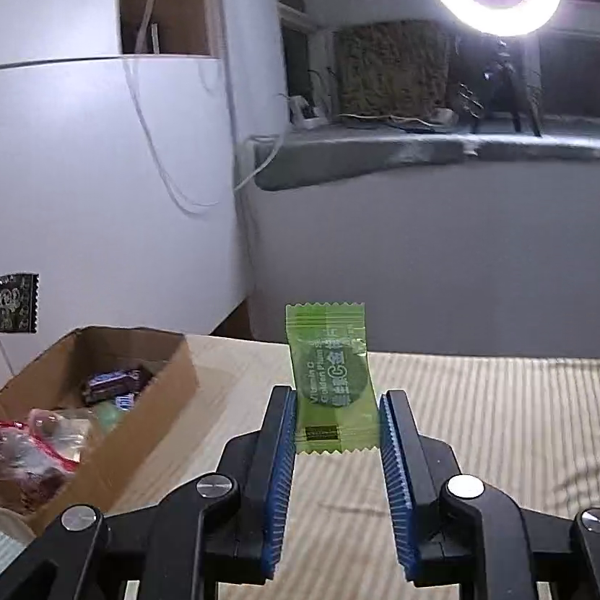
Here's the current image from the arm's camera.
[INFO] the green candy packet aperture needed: 2.2 cm
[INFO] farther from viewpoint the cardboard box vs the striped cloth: the cardboard box
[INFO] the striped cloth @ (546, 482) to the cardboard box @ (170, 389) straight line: 33.0 cm
